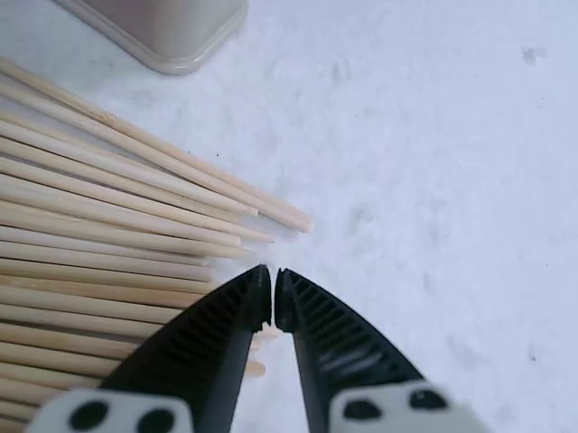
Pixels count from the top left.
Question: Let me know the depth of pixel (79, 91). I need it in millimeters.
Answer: 185 millimeters.

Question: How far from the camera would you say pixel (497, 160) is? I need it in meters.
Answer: 0.247 meters, roughly.

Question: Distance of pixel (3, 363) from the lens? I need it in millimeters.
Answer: I'd say 141 millimeters.

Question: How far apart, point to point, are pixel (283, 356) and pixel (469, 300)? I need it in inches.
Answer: I'd say 4.0 inches.

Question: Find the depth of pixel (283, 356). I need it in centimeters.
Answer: It's 17.3 centimeters away.

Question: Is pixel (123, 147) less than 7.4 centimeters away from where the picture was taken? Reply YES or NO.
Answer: NO

